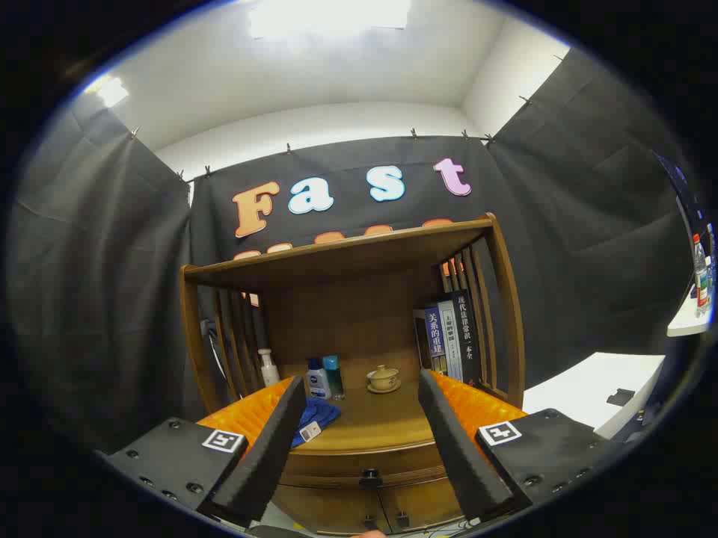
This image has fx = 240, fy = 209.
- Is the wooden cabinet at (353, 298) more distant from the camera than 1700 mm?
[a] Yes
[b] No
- b
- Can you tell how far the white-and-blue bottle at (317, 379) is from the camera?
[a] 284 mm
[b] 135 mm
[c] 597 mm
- c
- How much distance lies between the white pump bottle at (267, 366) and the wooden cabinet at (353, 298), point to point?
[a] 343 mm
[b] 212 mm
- a
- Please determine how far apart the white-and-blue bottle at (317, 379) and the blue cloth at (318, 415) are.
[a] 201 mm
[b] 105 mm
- a
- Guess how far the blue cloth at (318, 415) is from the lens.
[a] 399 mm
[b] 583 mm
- a
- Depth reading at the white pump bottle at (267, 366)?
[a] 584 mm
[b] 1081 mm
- a
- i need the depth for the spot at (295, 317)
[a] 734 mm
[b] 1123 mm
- a
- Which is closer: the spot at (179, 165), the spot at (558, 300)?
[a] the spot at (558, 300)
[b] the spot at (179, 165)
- a
